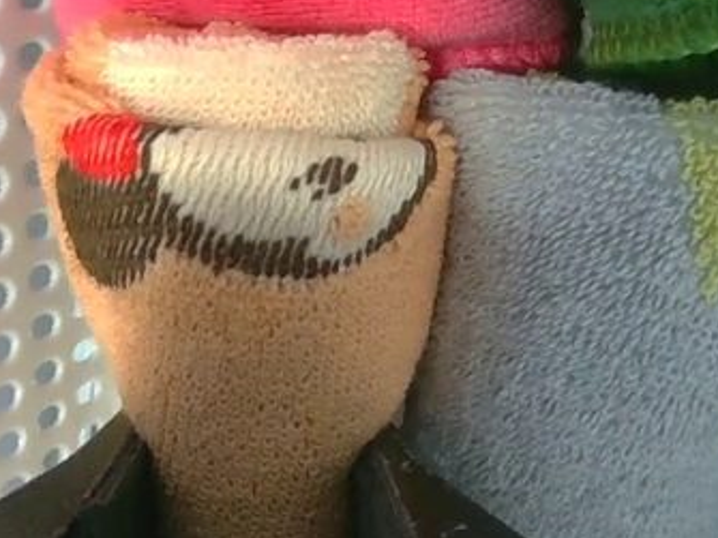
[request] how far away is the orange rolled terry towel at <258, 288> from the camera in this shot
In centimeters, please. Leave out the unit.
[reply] 9.9
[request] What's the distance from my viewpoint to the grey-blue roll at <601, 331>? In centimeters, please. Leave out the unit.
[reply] 10.7
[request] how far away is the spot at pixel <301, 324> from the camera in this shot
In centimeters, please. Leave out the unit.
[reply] 10.3
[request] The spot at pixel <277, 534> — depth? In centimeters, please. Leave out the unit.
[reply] 11.3
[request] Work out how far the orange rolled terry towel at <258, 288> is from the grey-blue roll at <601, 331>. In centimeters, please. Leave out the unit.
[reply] 4.3
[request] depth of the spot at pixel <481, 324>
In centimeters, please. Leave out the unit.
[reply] 11.3
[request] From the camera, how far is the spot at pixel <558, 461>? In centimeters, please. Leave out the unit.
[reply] 11.3
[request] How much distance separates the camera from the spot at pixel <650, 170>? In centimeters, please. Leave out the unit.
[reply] 10.1
